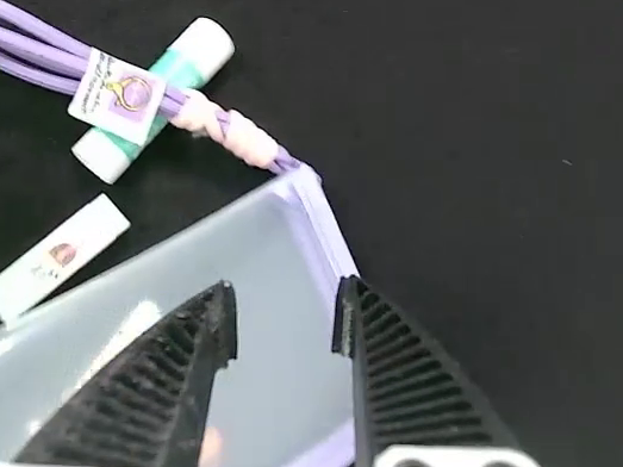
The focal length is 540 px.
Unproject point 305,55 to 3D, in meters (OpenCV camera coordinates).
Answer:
(-0.003, -0.087, 0.263)

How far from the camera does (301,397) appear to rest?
25.3cm

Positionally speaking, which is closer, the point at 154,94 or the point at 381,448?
the point at 381,448

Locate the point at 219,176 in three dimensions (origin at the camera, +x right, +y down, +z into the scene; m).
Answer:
(-0.042, -0.026, 0.247)

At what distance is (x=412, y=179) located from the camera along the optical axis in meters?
0.28

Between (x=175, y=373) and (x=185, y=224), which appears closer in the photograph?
(x=175, y=373)

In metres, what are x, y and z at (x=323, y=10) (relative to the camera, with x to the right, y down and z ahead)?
(0.006, -0.110, 0.267)

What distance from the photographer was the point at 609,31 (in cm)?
31.9

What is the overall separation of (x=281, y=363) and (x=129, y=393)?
0.521ft

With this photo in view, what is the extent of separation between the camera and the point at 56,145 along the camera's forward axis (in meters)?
0.23

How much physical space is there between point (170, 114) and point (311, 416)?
150mm

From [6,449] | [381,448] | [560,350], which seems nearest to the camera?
[381,448]

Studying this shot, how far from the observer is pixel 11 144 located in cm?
22.0

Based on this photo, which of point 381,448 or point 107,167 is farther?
point 107,167

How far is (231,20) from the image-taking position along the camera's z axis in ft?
0.83

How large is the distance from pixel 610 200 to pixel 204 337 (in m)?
0.28

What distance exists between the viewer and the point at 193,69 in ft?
0.75

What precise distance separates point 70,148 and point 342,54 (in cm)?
13.6

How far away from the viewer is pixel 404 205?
0.27m

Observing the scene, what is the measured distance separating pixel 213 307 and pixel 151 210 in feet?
0.41

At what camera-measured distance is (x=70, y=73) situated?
0.22m

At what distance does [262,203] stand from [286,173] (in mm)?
18

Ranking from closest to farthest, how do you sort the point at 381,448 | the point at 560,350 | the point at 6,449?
the point at 381,448 → the point at 6,449 → the point at 560,350
